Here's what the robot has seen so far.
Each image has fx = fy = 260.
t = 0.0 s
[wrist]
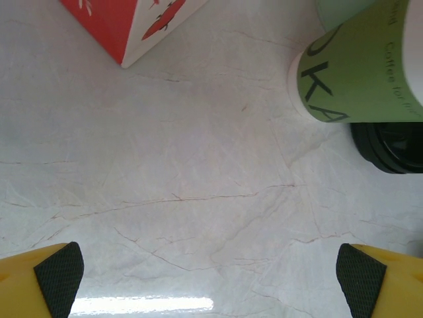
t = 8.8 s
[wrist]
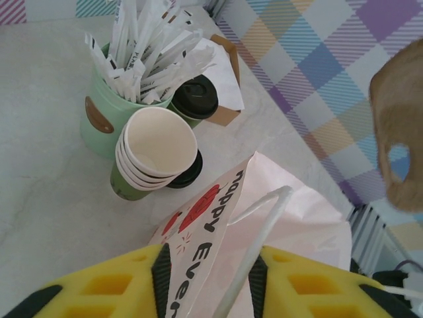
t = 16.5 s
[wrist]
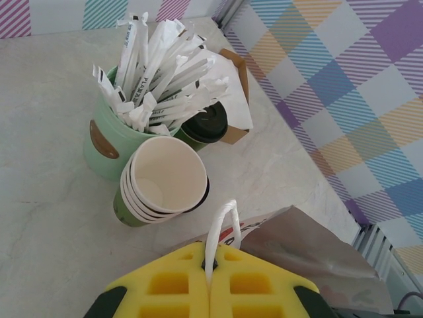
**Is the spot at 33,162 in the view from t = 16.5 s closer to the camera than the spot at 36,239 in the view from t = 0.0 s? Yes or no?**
No

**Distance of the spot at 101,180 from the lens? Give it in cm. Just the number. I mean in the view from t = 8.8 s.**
40.4

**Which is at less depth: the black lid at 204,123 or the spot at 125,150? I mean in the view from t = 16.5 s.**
spot at 125,150

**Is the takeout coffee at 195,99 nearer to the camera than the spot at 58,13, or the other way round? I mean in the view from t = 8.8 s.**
takeout coffee at 195,99

